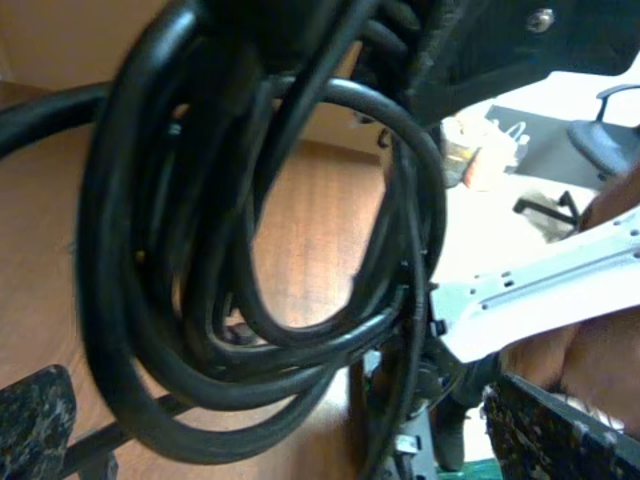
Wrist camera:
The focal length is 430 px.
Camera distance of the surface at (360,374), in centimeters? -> Close to 53.5 cm.
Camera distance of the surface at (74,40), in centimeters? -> Close to 78.4 cm.
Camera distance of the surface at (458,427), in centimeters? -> Close to 47.8 cm.
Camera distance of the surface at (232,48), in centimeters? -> Close to 7.8 cm.
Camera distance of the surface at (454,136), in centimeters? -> Close to 229.1 cm.
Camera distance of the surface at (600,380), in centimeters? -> Close to 39.7 cm.
